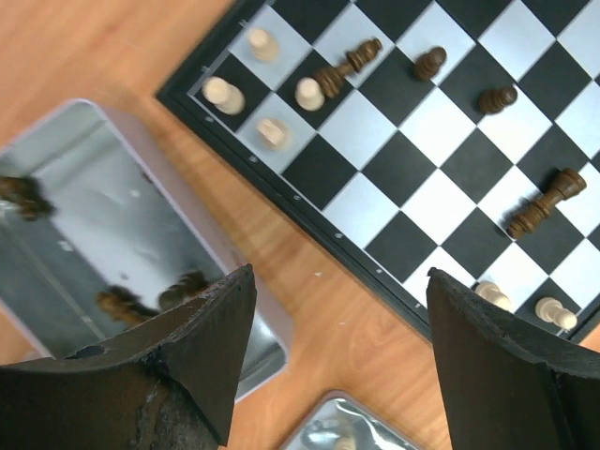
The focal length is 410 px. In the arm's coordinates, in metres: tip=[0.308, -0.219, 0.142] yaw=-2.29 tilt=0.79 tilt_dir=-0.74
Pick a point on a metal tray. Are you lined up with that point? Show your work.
Metal tray: pixel (128, 233)
Where the gripper would land if lowered straight down: (336, 239)
Gap right in the picture ≈ -0.139 m
Gap up in the picture ≈ -0.001 m
Picture right, in the arm's axes = (cos(yaw), sin(yaw)) = (cos(-2.29), sin(-2.29)) = (-0.659, -0.752)
Picture up, in the arm's axes = (-sin(yaw), cos(yaw)) = (0.752, -0.659)
Move = gap right × picture right + gap up × picture up = -0.139 × (-0.659, -0.752) + (-0.001) × (0.752, -0.659) = (0.091, 0.105) m
New position = tip + move = (0.308, -0.219) + (0.091, 0.105) = (0.399, -0.114) m
Distance to move = √(0.091² + 0.105²) = 0.139 m
Lined up (within 0.02 m)? 0.139 ≥ 0.02, so no
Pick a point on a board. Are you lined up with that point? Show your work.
Board: pixel (405, 173)
Where the gripper would land if lowered straight down: (336, 239)
Gap right in the picture ≈ 0.043 m
Gap up in the picture ≈ 0.042 m
Picture right, in the arm's axes = (cos(yaw), sin(yaw)) = (cos(-2.29), sin(-2.29)) = (-0.659, -0.752)
Picture up, in the arm's axes = (-sin(yaw), cos(yaw)) = (0.752, -0.659)
Move = gap right × picture right + gap up × picture up = 0.043 × (-0.659, -0.752) + 0.042 × (0.752, -0.659) = (0.003, -0.060) m
New position = tip + move = (0.308, -0.219) + (0.003, -0.060) = (0.311, -0.279) m
Distance to move = √(0.003² + (-0.060)²) = 0.060 m
Lined up (within 0.02 m)? 0.060 ≥ 0.02, so no
